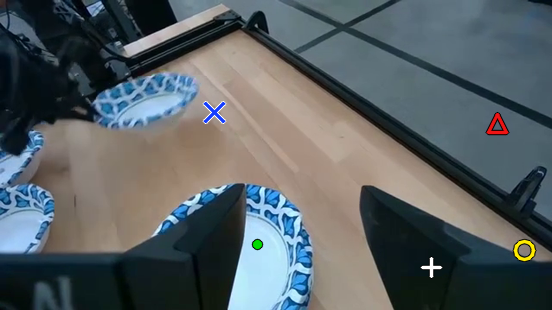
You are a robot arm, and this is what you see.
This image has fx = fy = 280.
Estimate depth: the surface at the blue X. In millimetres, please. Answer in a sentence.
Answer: It's roughly 557mm from the lens.
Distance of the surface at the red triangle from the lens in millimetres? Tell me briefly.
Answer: Approximately 1535mm.
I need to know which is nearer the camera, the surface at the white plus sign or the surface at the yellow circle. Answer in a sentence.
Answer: The closer one is the surface at the white plus sign.
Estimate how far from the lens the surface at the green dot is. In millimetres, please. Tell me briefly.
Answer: 337mm or so.
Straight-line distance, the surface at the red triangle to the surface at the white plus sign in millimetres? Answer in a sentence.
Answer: It's about 1895mm.
